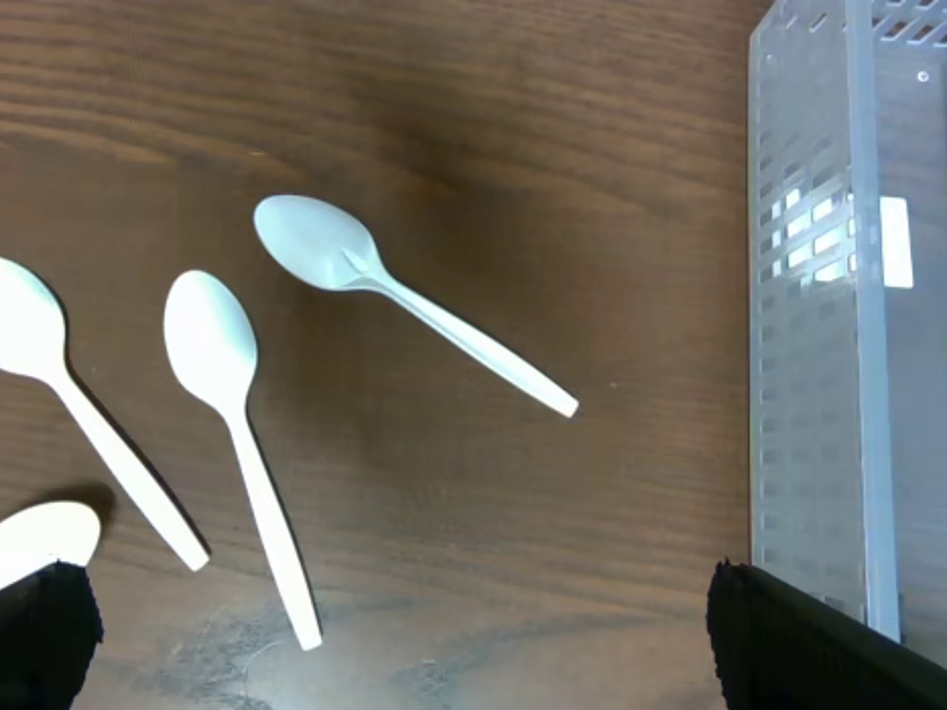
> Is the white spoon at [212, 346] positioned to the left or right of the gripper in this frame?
Left
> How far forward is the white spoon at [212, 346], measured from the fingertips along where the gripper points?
About 18.9 centimeters
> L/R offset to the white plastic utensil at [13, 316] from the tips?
Left by 16.5 centimeters
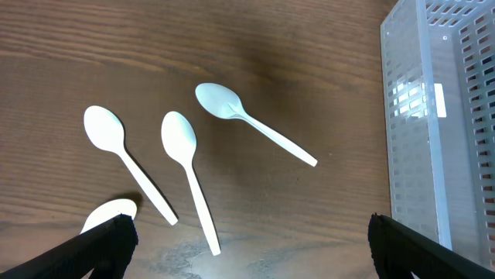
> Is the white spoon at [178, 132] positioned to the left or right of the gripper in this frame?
Left
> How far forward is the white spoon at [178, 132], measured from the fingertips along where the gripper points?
About 19.4 centimeters
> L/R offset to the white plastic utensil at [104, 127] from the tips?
Left by 16.7 centimeters
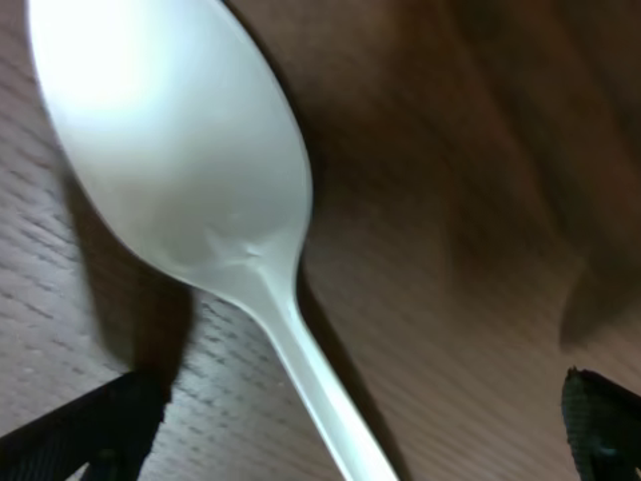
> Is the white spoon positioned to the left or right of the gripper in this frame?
Left
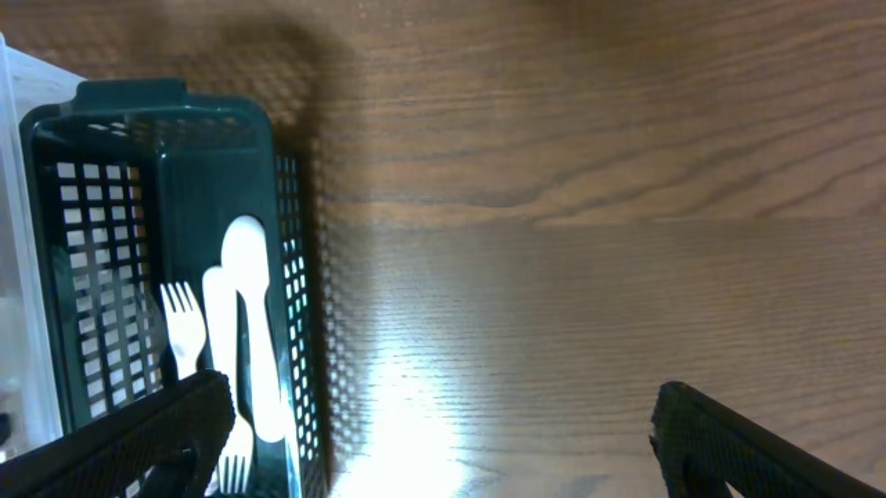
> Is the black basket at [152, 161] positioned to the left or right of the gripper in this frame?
Left
